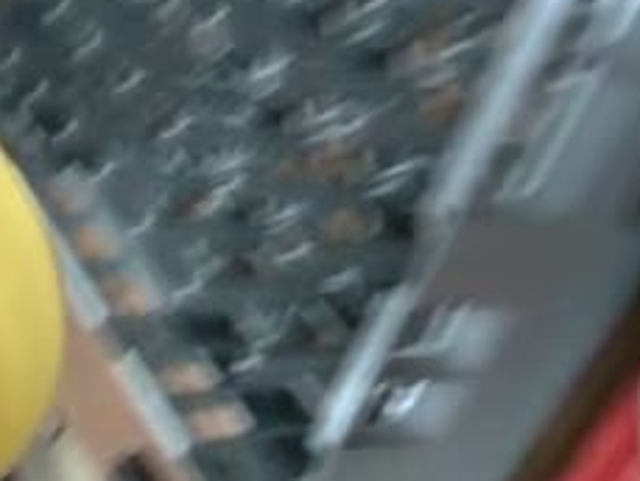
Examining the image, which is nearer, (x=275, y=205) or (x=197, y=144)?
(x=275, y=205)

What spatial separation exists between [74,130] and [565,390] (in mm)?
336

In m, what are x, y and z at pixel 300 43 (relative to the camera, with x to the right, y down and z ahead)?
(-0.011, -0.095, 0.451)

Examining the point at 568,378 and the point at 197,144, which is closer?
the point at 568,378

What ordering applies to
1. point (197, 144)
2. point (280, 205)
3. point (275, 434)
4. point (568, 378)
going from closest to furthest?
point (568, 378) < point (275, 434) < point (280, 205) < point (197, 144)

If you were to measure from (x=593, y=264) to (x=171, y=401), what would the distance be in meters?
0.184

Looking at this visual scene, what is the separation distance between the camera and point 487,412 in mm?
346

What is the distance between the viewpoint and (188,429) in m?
0.390

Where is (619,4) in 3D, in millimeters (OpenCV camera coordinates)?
(79, -64, 270)

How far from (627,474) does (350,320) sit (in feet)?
0.416

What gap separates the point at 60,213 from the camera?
536mm

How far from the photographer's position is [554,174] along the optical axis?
0.292m

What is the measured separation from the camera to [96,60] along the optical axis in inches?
21.59

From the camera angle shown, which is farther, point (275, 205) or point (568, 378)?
point (275, 205)

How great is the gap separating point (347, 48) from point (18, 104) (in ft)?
0.888

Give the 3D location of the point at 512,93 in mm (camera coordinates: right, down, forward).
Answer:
(51, -40, 268)

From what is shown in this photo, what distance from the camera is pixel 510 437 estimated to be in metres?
0.364

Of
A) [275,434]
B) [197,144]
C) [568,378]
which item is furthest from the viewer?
[197,144]

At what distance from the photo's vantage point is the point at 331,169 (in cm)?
43.0

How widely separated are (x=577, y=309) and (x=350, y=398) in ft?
0.282

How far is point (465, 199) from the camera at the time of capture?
0.914ft

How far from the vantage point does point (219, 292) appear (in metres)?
0.465

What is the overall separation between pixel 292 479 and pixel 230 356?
84mm
